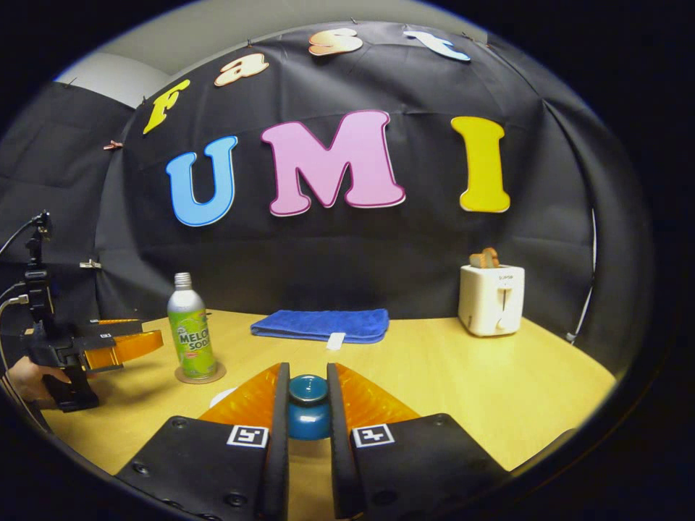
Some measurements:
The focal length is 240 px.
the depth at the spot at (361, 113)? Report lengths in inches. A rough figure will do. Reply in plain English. The estimated depth of the spot at (361, 113) from the camera is 22 in.
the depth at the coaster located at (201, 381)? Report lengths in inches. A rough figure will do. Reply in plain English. The estimated depth of the coaster located at (201, 381) from the camera is 11 in.
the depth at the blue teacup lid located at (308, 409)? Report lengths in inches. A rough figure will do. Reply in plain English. The estimated depth of the blue teacup lid located at (308, 409) from the camera is 4 in.
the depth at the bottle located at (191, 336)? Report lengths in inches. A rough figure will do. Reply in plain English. The estimated depth of the bottle located at (191, 336) from the camera is 11 in.
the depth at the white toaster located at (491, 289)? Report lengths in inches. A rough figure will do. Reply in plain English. The estimated depth of the white toaster located at (491, 289) from the camera is 17 in.
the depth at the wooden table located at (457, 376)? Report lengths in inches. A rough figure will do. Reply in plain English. The estimated depth of the wooden table located at (457, 376) from the camera is 12 in.
